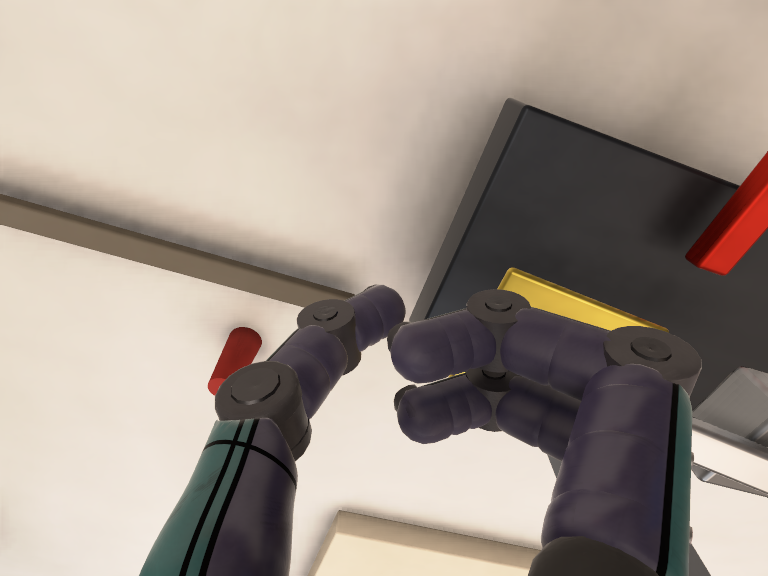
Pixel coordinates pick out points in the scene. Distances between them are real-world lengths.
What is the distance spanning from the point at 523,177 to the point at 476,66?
2.70 inches

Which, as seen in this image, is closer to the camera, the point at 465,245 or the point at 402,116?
the point at 465,245

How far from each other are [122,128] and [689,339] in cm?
30.0

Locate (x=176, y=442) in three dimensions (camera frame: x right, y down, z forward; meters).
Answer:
(-0.169, 0.126, 0.327)

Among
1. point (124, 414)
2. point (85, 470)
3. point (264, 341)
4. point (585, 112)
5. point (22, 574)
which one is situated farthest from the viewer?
point (22, 574)

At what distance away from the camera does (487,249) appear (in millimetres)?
172

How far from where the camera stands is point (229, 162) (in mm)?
211

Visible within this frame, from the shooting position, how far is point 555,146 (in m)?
0.150

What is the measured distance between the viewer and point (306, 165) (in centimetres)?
21.2

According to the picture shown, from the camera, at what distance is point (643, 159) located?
15.2 cm

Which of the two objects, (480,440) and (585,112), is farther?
(480,440)

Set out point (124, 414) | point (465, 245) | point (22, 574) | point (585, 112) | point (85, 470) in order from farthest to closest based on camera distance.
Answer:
point (22, 574)
point (85, 470)
point (124, 414)
point (585, 112)
point (465, 245)

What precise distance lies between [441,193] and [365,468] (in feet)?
0.796

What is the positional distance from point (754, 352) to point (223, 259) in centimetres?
27.7

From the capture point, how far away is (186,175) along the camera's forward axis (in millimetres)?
215

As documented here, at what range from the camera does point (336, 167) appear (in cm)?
21.2

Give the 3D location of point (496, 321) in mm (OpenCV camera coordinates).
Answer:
(18, 5, 65)

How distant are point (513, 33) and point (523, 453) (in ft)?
0.967

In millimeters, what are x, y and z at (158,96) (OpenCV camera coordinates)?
(-110, -93, 196)

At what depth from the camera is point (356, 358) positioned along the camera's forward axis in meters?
0.086

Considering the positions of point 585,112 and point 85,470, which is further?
point 85,470

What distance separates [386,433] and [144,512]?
254 mm

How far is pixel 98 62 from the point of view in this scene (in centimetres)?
18.8
